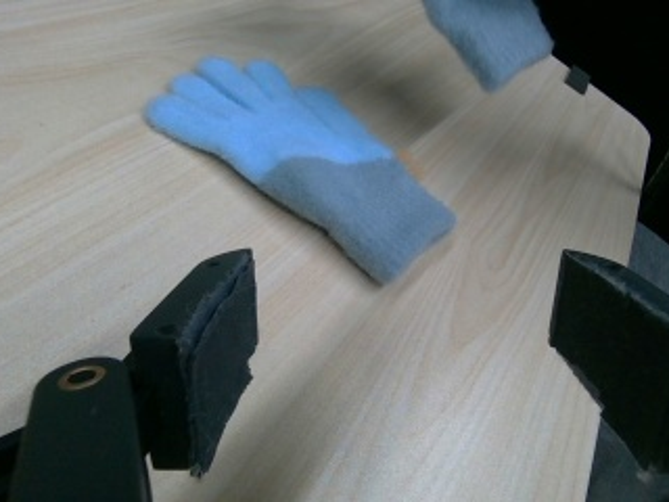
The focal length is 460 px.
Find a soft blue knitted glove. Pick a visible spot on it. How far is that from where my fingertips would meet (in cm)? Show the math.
Where the fingertips would meet: pixel (404, 281), depth ~ 11.4 cm
Soft blue knitted glove: pixel (281, 130), depth ~ 19.7 cm
Ahead = object depth - fingertip depth = 19.7 - 11.4 = 8.3 cm
Right of the fingertips ~ -4.7 cm
Down from the fingertips ~ -6.0 cm
Straight-line distance = sqrt(ahead**2 + right**2 + down**2) = sqrt(8.3**2 + (-4.7)**2 + (-6.0)**2) = 11.3 cm
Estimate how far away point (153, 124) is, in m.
0.183
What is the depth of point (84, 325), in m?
0.131
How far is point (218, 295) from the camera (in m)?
0.079
